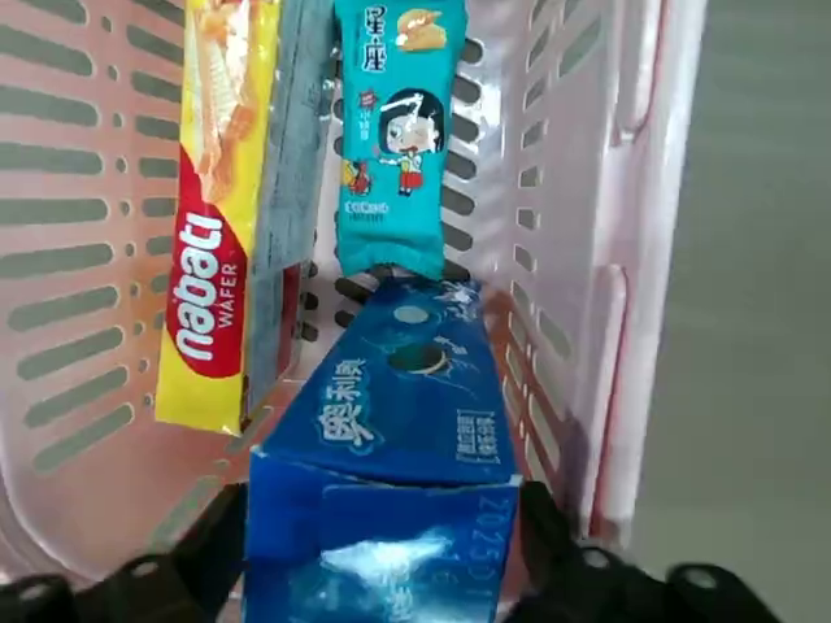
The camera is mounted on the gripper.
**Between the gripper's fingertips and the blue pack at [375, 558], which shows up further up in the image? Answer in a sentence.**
The gripper's fingertips are further up in the image.

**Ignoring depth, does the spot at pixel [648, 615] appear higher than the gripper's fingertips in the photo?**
No.

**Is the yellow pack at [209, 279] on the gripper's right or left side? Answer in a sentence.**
In the photo, the yellow pack at [209, 279] is found to the left of the gripper.

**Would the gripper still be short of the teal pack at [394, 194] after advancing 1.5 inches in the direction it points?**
Yes.

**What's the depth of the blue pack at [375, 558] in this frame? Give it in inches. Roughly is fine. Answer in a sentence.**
Measured from the camera, the blue pack at [375, 558] is 4 inches away.

